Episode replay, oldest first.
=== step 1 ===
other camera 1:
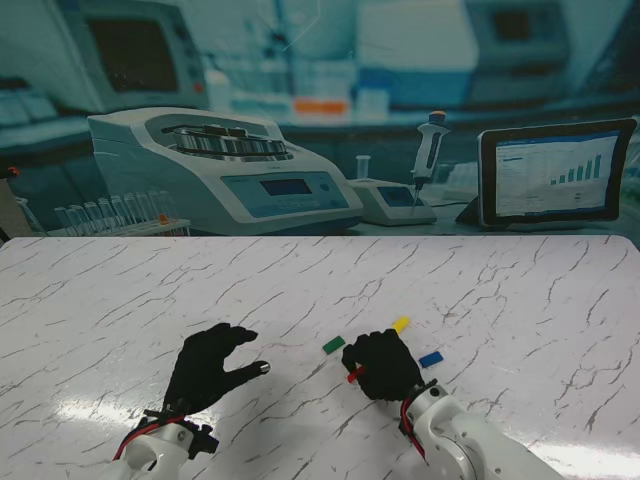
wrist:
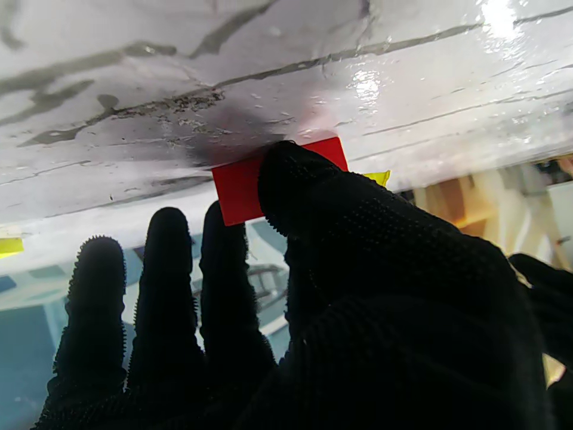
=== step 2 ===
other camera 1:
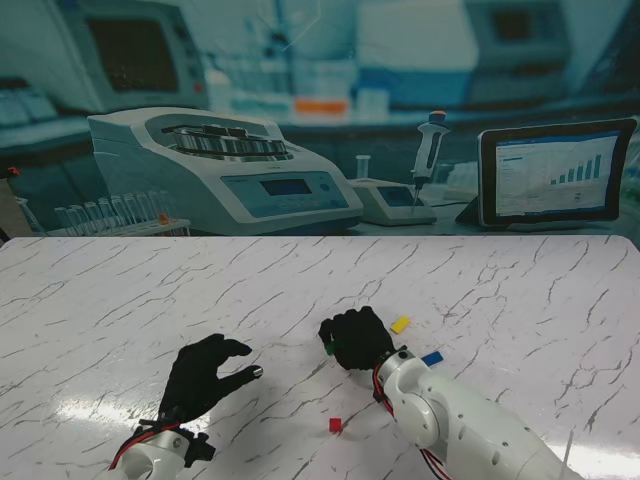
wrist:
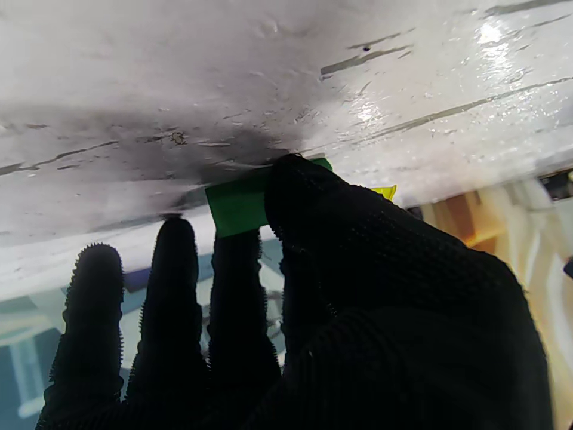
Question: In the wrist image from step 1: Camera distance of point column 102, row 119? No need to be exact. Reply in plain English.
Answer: Point column 102, row 119 has a depth from the camera of 2 inches.

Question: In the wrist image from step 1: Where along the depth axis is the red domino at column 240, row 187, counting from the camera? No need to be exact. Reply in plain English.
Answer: By my estimate, the red domino at column 240, row 187 is 4 inches from the camera.

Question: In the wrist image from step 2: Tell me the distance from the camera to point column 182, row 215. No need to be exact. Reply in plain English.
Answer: Point column 182, row 215 is at a depth of 5 inches.

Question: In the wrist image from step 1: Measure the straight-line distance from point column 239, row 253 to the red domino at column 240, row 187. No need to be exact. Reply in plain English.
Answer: Point column 239, row 253 and the red domino at column 240, row 187 sit about 1 inch from each other.

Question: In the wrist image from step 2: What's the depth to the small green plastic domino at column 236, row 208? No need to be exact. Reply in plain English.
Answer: The small green plastic domino at column 236, row 208 sits 4 inches from the camera.

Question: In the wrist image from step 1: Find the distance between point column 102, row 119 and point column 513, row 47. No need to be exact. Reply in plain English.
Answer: Point column 513, row 47 lies at a distance from point column 102, row 119 of about 3 inches.

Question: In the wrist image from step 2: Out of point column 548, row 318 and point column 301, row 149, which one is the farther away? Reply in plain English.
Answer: When point column 548, row 318 and point column 301, row 149 are compared by camera distance, the farther is point column 548, row 318.

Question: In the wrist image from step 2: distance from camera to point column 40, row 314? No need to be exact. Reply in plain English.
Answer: Seen from the camera, point column 40, row 314 lies at a depth of 17 inches.

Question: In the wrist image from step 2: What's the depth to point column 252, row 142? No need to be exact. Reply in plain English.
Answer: From the lens, point column 252, row 142 is about 3 inches away.

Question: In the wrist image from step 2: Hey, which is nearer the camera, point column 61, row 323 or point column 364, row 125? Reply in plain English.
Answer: Looking at point column 61, row 323 and point column 364, row 125, what sits nearer the lens is point column 364, row 125.

